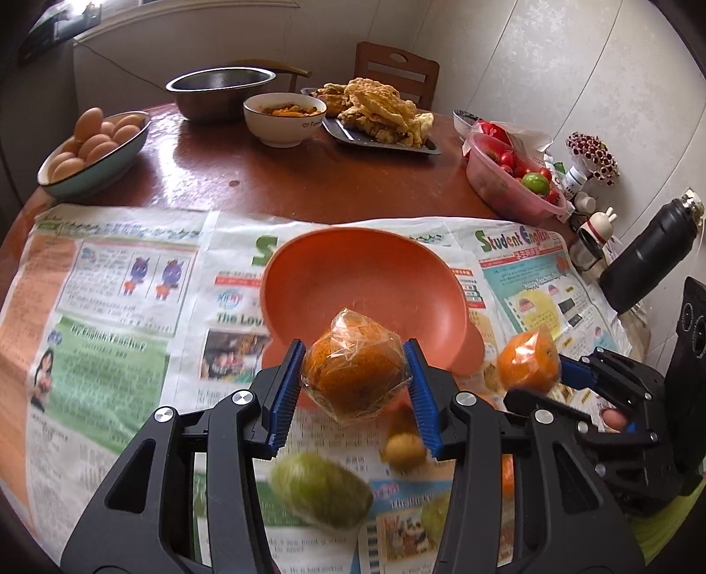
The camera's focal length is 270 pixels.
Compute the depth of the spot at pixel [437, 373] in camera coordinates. 9.3 cm
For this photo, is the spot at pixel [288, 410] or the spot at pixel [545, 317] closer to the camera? The spot at pixel [288, 410]
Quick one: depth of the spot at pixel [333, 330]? 10.5 cm
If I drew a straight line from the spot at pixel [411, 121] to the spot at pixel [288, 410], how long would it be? 46.5 cm
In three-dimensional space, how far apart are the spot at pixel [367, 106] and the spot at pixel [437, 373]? 42.8 cm
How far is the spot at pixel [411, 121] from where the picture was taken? 40.0 cm
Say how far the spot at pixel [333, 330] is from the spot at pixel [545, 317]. 29.5 cm
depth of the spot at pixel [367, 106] 37.7 cm
